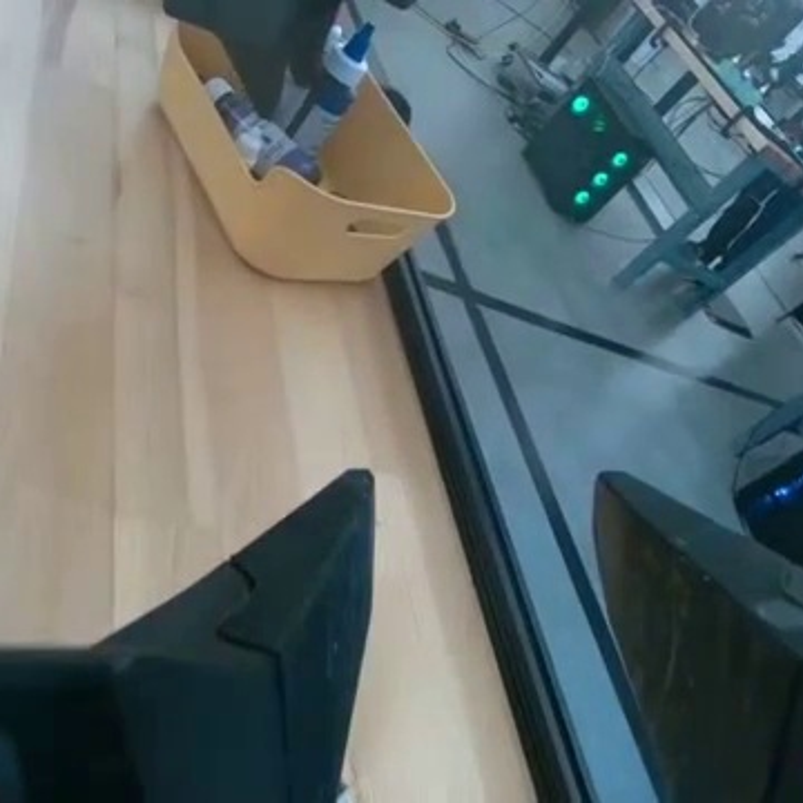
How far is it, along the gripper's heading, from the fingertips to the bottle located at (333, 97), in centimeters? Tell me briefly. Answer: About 41.4cm.
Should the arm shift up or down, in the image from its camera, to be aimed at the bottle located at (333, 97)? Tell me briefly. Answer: Up, in its own frame.
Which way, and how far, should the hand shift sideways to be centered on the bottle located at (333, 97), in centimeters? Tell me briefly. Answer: 6.1cm to the left or so.
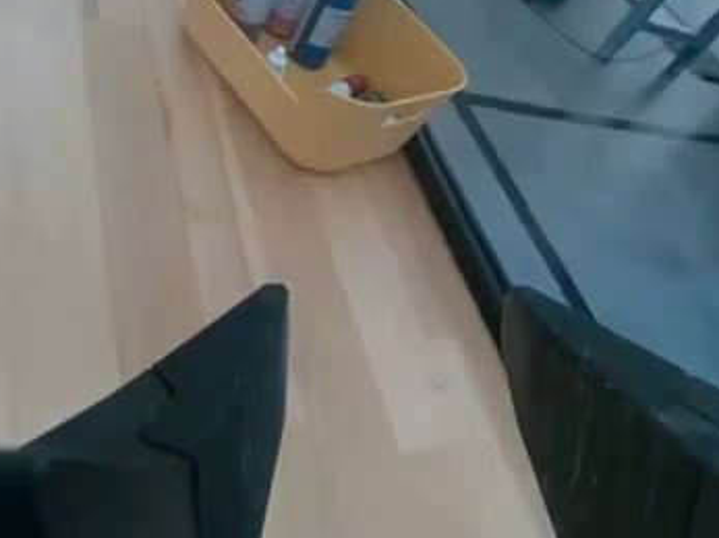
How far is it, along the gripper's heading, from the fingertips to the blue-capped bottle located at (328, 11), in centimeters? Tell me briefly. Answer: About 43.8cm.
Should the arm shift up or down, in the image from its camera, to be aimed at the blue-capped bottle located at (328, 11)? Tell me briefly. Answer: Up, in its own frame.
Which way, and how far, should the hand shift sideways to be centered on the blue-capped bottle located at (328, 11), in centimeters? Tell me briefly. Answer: 1.3cm to the left or so.
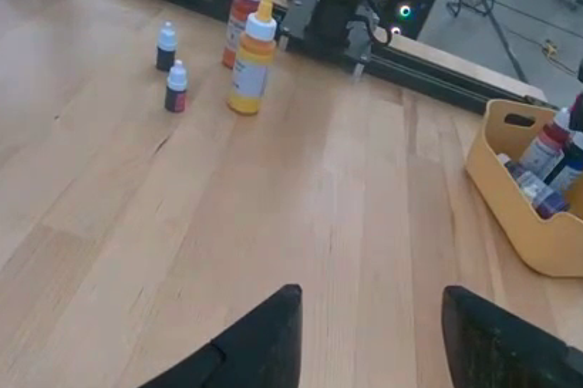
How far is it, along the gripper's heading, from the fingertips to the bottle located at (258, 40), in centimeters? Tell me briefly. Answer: About 35.8cm.
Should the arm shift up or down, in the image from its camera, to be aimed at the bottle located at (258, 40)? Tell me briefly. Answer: Up, in its own frame.
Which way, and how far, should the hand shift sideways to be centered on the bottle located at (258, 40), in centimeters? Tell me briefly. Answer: 7.2cm to the left or so.
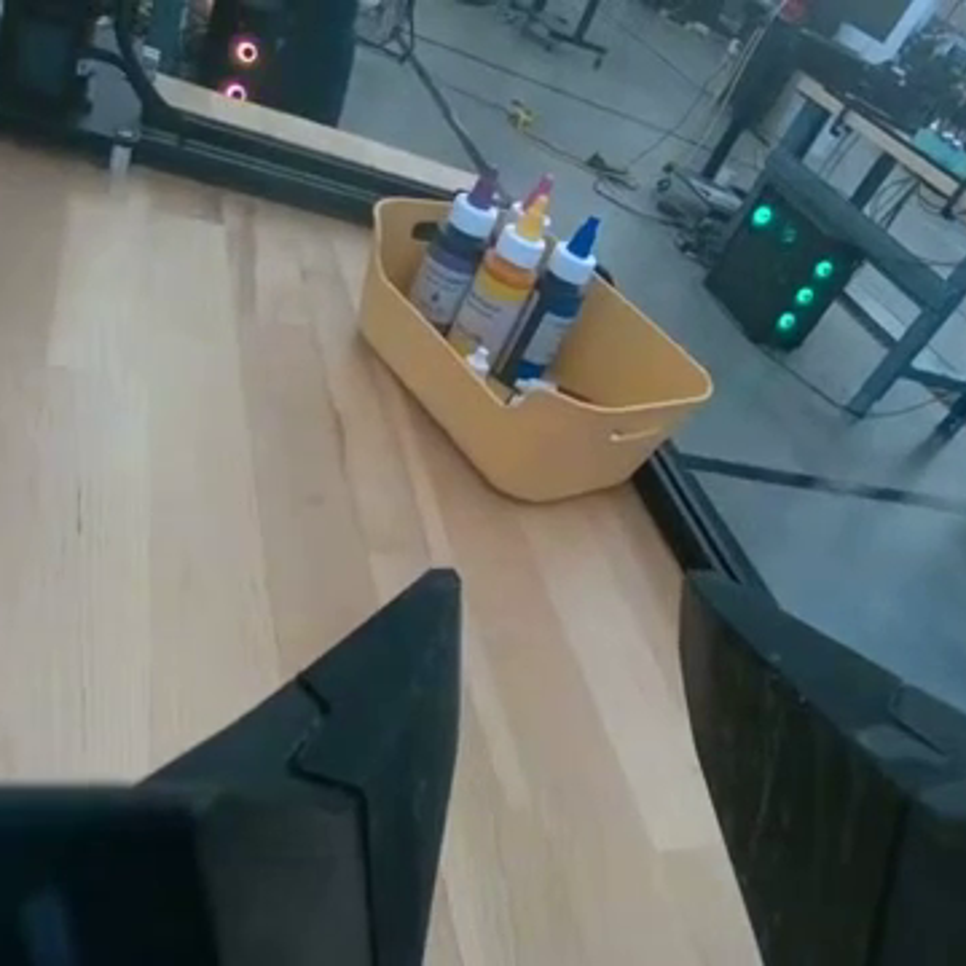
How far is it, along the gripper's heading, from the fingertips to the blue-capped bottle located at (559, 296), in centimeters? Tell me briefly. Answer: About 43.7cm.
